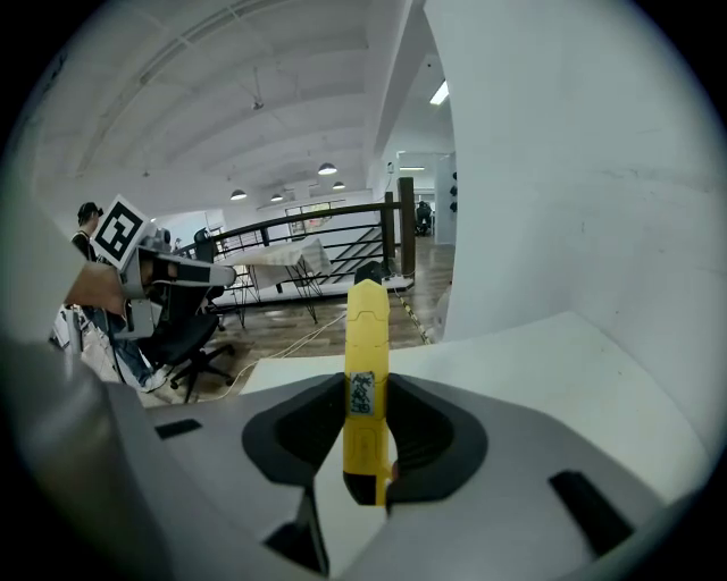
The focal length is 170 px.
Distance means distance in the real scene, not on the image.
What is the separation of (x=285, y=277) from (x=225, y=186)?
17.546ft

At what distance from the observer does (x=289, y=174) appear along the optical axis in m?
4.218

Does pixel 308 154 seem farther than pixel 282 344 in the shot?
Yes

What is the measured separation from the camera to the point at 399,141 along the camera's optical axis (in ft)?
11.059

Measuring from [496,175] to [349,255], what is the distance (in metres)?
1.954

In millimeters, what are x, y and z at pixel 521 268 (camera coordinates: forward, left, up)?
(380, -434, 61)

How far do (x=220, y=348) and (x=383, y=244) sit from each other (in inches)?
77.48

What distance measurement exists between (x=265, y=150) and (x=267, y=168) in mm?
557

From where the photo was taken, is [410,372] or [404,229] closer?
[410,372]

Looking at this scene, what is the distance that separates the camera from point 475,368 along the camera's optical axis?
7.72 inches

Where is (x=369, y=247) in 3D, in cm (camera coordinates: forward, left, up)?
(220.3, -4.3, 55.5)

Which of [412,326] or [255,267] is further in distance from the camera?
[255,267]

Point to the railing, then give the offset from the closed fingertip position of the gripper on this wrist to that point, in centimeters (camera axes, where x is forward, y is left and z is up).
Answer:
(342, 221), offset (198.5, 29.9, 92.9)

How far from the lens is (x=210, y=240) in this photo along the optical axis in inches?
62.49

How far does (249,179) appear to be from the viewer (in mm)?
4198

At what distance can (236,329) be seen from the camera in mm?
1664

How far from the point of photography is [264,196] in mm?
4567

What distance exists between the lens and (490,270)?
1.718 ft
